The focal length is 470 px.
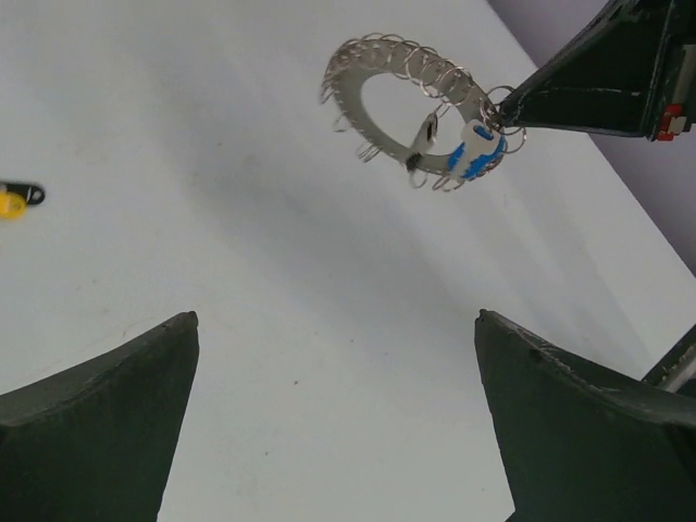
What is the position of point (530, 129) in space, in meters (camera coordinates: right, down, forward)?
(0.274, -0.198, 0.707)

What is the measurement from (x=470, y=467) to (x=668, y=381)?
330 millimetres

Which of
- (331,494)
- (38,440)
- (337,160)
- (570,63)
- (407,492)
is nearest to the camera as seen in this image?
(38,440)

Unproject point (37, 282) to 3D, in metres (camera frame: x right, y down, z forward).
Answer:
(-0.246, 0.017, 0.363)

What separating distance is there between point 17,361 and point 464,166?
350 millimetres

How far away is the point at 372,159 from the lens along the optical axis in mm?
557

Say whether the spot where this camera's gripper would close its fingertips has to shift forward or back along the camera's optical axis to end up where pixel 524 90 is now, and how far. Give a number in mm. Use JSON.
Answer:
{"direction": "forward", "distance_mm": 134}

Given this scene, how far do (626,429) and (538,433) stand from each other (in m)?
0.034

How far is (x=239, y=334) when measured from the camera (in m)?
0.409

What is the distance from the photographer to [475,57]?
733 millimetres

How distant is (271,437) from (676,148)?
0.729m

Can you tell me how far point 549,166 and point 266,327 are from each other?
1.623 ft

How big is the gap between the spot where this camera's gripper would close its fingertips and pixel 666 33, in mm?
225

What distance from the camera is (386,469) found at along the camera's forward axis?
0.410m

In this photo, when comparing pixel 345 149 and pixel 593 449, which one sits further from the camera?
pixel 345 149

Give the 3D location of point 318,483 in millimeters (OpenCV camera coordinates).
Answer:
(-25, 183, 382)

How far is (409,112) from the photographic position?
61.7cm

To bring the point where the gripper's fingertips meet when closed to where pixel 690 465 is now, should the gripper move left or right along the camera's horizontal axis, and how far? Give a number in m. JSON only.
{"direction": "right", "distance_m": 0.046}

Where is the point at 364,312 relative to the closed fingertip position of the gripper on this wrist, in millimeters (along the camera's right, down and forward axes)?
(20, 32, 317)

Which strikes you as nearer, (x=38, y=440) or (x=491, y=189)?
(x=38, y=440)

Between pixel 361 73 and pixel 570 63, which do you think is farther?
pixel 361 73

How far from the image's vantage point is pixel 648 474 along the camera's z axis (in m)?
0.066

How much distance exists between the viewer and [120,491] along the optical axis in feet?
0.309

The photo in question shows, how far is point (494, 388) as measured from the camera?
0.131 metres

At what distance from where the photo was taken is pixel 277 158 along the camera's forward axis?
0.504 metres

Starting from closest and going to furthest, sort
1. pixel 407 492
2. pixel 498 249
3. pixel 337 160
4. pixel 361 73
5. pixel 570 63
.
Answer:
1. pixel 570 63
2. pixel 361 73
3. pixel 407 492
4. pixel 337 160
5. pixel 498 249

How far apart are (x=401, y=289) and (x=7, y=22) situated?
1.547ft
